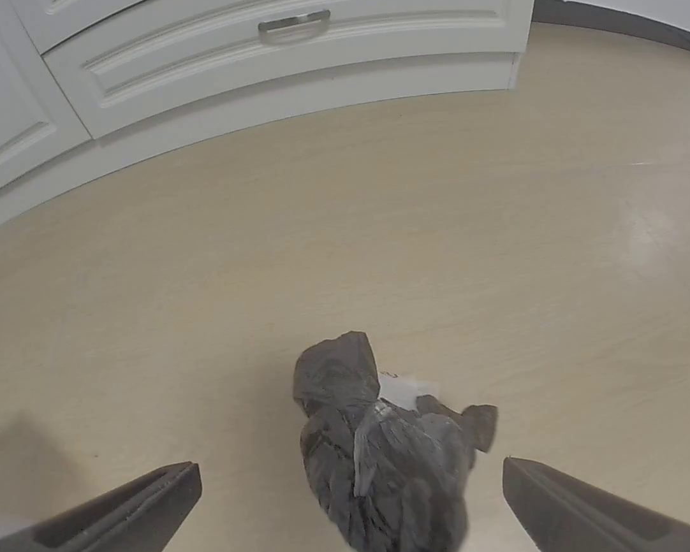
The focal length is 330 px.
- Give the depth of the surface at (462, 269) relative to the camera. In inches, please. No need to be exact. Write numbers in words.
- Thirteen inches.
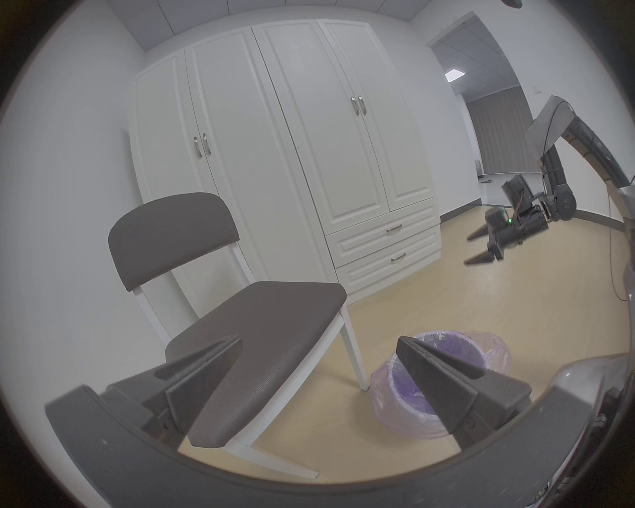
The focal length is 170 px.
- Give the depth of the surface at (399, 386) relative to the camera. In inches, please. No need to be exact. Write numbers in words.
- Twelve inches.
